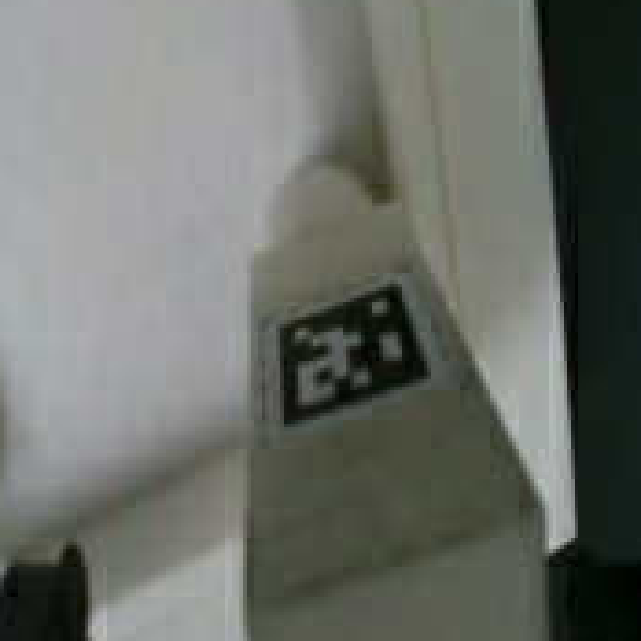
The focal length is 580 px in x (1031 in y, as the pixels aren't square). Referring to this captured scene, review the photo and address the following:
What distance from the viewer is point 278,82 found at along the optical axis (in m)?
0.138

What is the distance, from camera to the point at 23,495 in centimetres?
15.0

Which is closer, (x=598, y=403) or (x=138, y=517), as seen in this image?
(x=138, y=517)

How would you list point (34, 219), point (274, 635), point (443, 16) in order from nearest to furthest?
point (274, 635) < point (443, 16) < point (34, 219)

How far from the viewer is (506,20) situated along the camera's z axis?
0.375 ft

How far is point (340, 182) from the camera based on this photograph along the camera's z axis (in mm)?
139

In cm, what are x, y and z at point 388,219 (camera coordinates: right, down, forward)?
(1.3, -1.1, 11.5)

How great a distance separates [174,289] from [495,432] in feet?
0.309

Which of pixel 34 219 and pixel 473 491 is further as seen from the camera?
pixel 34 219

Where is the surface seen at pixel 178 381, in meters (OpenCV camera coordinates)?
(-0.037, 0.009, 0.149)

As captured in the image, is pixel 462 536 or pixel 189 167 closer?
pixel 462 536

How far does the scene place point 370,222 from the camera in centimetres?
11.6

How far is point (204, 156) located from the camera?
5.47 inches

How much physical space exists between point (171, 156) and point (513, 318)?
0.081 m

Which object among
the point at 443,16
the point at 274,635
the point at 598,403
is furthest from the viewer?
the point at 598,403

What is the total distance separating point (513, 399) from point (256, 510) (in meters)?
0.079

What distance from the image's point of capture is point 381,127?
0.143m

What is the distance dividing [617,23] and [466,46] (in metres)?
0.055

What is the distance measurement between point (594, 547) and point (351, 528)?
5.34 inches

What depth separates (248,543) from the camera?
69 millimetres

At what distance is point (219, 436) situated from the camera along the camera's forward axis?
153mm

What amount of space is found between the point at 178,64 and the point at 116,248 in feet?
0.098

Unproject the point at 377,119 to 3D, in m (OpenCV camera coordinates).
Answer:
(0.014, -0.028, 0.142)
